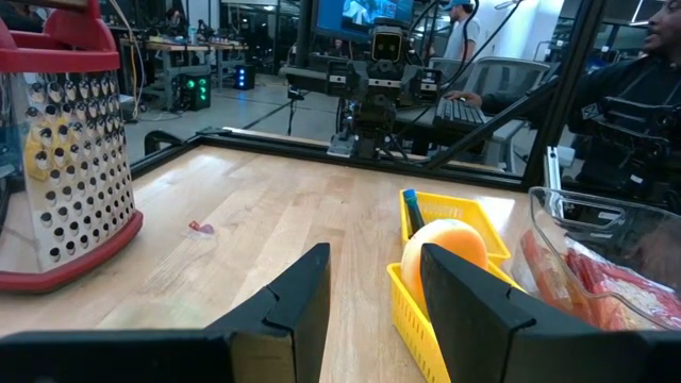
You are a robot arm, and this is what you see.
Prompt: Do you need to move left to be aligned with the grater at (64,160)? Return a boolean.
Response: True

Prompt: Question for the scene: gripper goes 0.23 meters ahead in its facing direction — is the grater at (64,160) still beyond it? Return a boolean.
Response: False

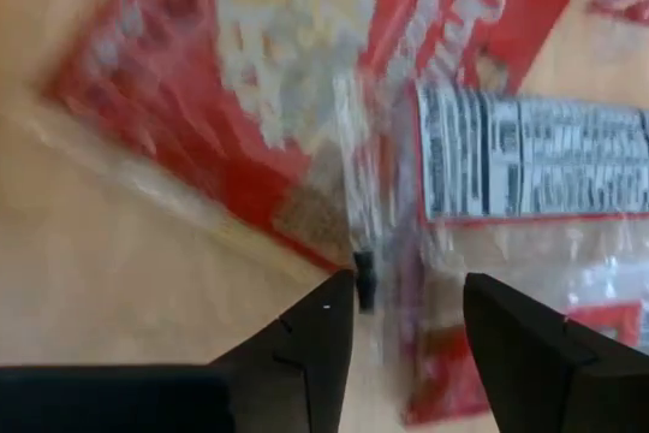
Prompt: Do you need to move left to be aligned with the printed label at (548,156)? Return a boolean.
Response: False

